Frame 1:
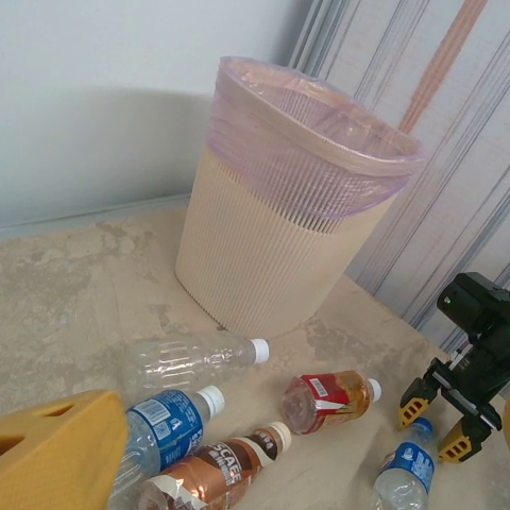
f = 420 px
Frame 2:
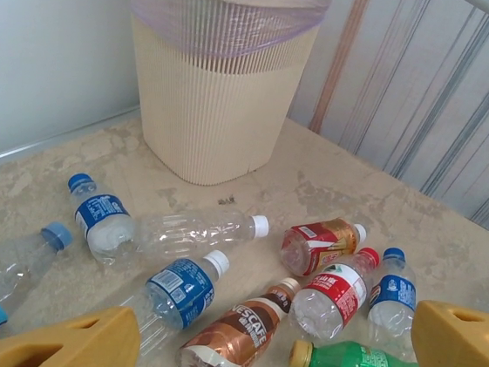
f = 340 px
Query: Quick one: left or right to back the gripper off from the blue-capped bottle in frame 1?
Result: left
